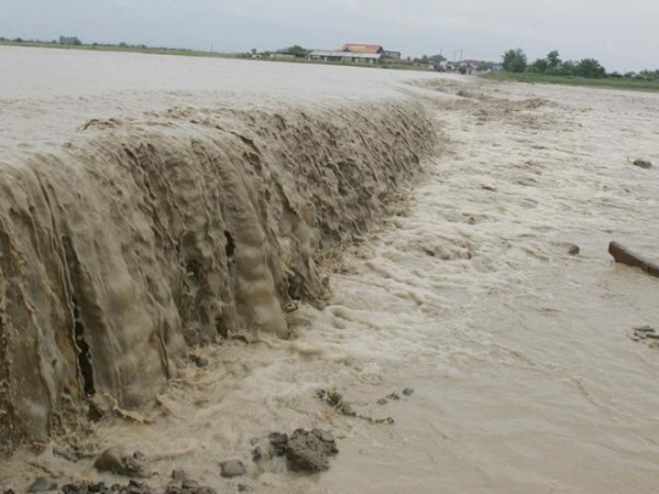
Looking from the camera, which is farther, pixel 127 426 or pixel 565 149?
pixel 565 149

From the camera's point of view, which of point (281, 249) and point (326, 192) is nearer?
point (281, 249)

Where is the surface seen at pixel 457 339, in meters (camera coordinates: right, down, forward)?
(1.08, 0.79, 5.83)

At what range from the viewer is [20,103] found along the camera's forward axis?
8.75 metres

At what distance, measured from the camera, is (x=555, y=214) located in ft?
35.9

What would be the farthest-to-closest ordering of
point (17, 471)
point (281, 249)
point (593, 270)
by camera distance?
point (593, 270) → point (281, 249) → point (17, 471)

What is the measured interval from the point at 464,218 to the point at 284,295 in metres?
4.53

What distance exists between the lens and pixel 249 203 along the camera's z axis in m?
6.02

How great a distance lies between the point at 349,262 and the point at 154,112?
2796 millimetres

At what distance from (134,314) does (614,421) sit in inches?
128

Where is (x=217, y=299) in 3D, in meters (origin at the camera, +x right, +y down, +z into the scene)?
(-0.90, 0.42, 5.45)

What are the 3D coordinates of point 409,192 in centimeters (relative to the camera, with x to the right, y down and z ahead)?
(132, -91, 1134)

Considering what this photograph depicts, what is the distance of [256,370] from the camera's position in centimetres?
500

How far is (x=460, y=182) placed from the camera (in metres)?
12.7

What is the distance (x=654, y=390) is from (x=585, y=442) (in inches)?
43.5

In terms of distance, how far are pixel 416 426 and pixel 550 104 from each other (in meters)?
32.5

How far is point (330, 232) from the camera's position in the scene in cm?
806

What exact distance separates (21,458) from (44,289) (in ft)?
2.99

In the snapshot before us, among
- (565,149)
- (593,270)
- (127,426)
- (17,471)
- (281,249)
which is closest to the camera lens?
(17,471)

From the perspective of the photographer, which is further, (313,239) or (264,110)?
(264,110)

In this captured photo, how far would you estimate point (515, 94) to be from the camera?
43.1 meters

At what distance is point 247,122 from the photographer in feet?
24.7

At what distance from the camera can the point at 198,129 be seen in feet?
20.9
